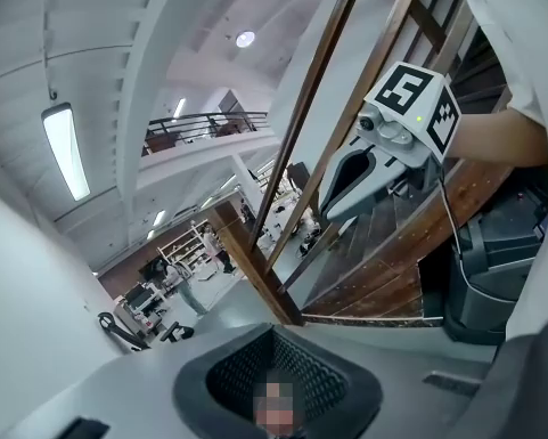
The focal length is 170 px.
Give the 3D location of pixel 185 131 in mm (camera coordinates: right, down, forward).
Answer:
(-1936, -1992, 3423)

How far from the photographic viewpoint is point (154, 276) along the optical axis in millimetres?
4999

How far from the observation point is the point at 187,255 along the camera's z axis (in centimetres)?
554.9

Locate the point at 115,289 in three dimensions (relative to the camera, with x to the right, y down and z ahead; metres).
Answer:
(-5.356, 2.168, 4.219)

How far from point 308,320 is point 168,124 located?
4.31 meters

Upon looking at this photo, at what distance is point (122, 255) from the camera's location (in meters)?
4.64

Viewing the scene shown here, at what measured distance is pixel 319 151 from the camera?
1.99 metres

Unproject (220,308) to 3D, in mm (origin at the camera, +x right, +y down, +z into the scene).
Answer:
(-891, 1454, 2522)

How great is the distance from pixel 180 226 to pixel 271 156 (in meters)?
4.12

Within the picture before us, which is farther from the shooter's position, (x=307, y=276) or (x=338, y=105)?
(x=307, y=276)

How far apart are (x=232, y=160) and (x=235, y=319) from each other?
337.3 cm

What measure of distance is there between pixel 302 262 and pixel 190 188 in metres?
4.44

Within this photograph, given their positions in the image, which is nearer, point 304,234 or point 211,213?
point 211,213

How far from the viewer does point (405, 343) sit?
757mm

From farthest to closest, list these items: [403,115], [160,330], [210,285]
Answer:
[210,285] → [160,330] → [403,115]

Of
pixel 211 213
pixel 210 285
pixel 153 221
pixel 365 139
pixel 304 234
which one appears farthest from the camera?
pixel 210 285

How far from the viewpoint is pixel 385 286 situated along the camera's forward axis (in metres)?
0.84

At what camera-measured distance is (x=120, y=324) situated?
1.56 m

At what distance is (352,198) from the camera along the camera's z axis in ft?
0.58

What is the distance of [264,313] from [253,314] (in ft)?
0.63

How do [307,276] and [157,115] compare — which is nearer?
[307,276]

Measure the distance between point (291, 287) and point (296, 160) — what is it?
1669mm

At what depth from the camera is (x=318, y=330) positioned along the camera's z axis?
126.0 cm
